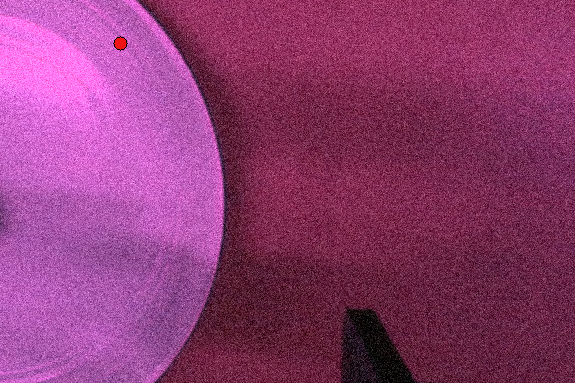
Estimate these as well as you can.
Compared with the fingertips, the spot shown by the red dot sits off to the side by 2.0 centimetres left.
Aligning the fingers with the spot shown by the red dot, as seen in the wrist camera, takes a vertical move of 8.2 centimetres up.
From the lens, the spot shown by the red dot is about 22.4 centimetres away.
